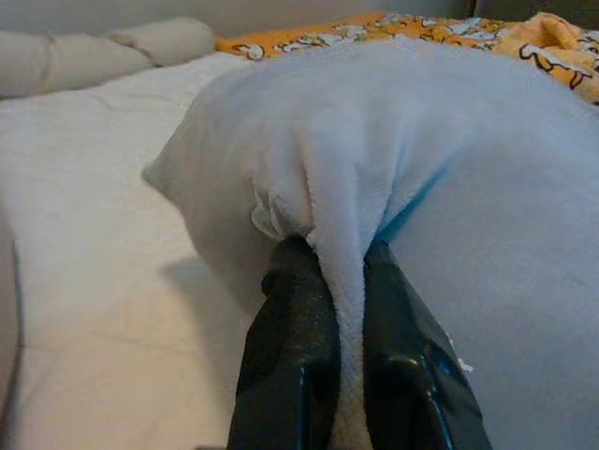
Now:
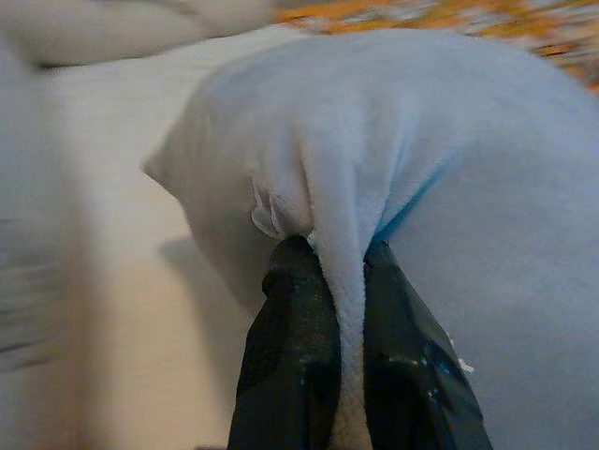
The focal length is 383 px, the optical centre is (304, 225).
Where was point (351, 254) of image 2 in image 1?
moved
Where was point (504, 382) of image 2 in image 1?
moved
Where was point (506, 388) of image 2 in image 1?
moved
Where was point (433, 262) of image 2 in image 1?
moved
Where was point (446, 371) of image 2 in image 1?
on the gripper
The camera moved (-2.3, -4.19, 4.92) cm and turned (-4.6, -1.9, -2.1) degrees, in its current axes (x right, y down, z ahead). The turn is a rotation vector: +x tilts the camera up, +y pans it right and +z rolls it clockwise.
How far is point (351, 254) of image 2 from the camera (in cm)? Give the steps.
In image 1: it moved, so can't triangulate
Estimated depth ≈ 7.2 cm
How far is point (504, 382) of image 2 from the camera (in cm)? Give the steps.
In image 1: it moved, so can't triangulate
Estimated depth ≈ 8.5 cm
